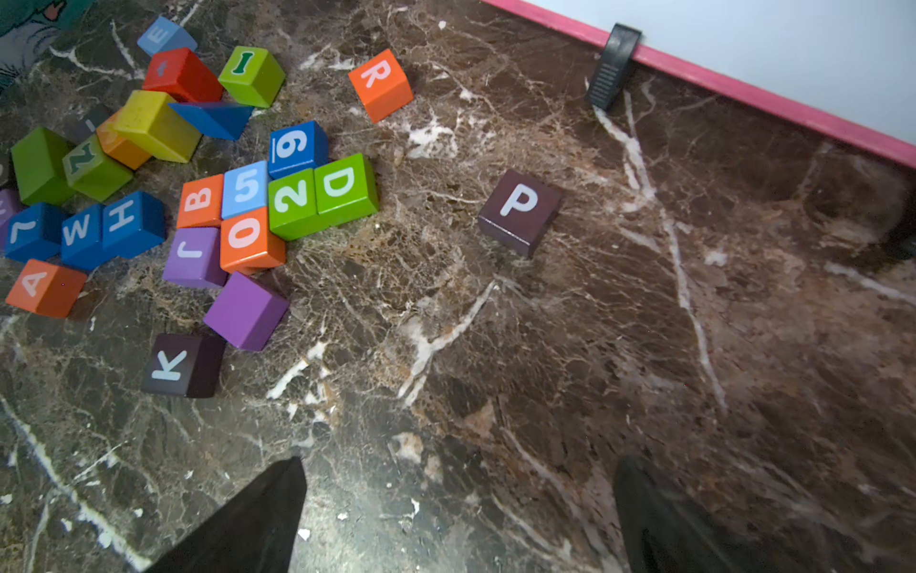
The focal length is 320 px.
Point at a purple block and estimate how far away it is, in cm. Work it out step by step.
Pixel: (192, 265)
Edges: (195, 228), (195, 287)
Span in pixels = 287 - 228 = 59 px
True span: about 3.3 cm
Distance from the camera = focal length * true span / span in pixels = 320 * 3.3 / 59 = 17.9 cm
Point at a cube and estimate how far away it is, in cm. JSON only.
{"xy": [253, 76], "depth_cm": 21.1}
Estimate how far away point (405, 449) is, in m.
0.149
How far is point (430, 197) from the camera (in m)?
0.183
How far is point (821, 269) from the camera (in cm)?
13.7
